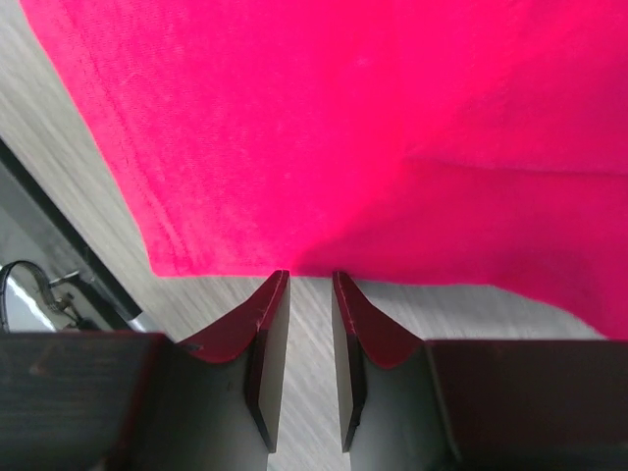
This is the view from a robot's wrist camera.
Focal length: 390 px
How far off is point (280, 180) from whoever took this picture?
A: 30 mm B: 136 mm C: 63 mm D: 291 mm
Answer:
B
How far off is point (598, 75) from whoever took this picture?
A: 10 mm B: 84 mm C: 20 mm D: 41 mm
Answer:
B
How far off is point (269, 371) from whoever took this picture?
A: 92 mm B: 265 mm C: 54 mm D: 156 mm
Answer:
A
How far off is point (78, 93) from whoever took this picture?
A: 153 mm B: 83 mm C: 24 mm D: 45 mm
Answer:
A
